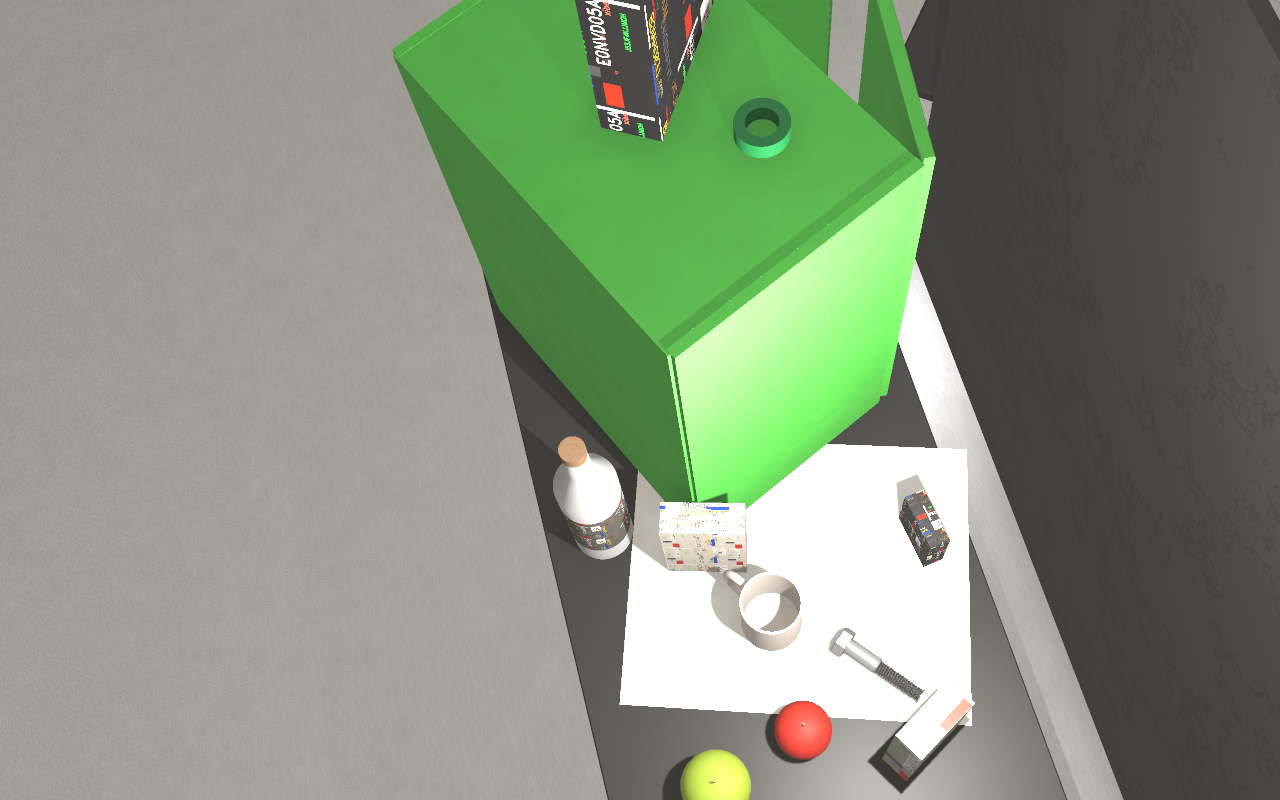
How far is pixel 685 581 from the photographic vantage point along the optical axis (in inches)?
66.82

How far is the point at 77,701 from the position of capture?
2.672 meters

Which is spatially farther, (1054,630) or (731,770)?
(1054,630)

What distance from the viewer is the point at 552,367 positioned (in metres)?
1.801

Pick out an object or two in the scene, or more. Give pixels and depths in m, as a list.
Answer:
- box (927, 729): 1.426 m

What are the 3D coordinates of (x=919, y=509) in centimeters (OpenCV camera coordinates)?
(33.5, 13.1, 161.9)

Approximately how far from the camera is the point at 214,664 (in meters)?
2.676

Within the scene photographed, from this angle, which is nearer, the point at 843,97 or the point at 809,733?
the point at 843,97

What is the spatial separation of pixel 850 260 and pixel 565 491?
1.442ft

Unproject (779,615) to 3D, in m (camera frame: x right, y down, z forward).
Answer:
(0.172, 0.266, 1.666)

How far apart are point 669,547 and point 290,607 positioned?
4.416ft

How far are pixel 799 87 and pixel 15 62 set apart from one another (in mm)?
2672

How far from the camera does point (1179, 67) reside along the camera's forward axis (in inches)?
58.19

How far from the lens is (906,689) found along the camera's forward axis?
63.02 inches

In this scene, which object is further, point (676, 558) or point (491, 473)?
point (491, 473)

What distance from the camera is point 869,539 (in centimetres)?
169.7

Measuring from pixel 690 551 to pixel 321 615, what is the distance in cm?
130.6

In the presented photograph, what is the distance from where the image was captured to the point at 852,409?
5.597ft
